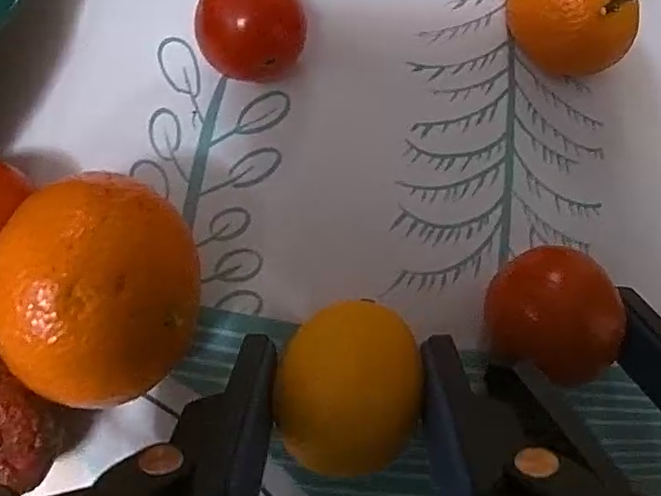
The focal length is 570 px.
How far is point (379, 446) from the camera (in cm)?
10.5
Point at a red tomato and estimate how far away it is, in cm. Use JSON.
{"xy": [250, 17], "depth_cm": 12.3}
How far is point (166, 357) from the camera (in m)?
0.100
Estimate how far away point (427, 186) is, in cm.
14.6
